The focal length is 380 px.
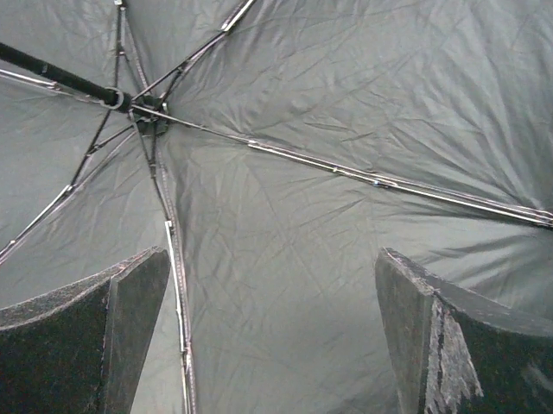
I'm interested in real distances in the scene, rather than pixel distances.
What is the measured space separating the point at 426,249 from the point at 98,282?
293 mm

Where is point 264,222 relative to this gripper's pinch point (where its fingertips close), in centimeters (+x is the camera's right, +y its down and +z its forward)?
(-0.8, -0.5, 20.7)

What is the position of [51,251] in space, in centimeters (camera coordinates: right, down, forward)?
(-23.0, 4.6, 38.8)

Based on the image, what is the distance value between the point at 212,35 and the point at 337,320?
30.6 cm

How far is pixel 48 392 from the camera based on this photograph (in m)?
0.075

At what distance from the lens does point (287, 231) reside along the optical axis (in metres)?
0.352

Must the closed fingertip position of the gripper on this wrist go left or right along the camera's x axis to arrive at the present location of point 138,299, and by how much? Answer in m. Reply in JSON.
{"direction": "left", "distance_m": 0.041}

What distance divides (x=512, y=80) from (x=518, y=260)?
0.536 ft

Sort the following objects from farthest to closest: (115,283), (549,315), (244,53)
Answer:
(244,53), (549,315), (115,283)

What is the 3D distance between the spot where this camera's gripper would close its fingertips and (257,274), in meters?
0.209

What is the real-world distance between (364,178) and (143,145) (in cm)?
22.1

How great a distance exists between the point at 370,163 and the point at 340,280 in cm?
11.2

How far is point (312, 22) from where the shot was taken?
36.8 cm

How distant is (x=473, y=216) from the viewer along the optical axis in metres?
0.327

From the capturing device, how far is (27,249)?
0.393 m

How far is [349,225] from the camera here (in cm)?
34.4

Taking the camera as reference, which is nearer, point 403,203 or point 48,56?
point 403,203

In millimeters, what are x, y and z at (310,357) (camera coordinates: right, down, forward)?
(31, 138, 339)

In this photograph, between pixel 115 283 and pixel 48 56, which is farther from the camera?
pixel 48 56

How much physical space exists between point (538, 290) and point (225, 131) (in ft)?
1.046

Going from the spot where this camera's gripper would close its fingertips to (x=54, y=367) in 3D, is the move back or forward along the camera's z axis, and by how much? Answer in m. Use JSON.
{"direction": "back", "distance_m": 0.072}

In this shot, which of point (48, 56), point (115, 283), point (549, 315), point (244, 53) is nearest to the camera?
point (115, 283)

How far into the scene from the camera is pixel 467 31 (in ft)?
1.126

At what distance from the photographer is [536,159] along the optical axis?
1.061ft

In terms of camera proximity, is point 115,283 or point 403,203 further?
point 403,203

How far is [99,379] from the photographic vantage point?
96 millimetres

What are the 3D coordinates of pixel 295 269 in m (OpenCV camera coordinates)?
(0.018, 0.058, 0.348)
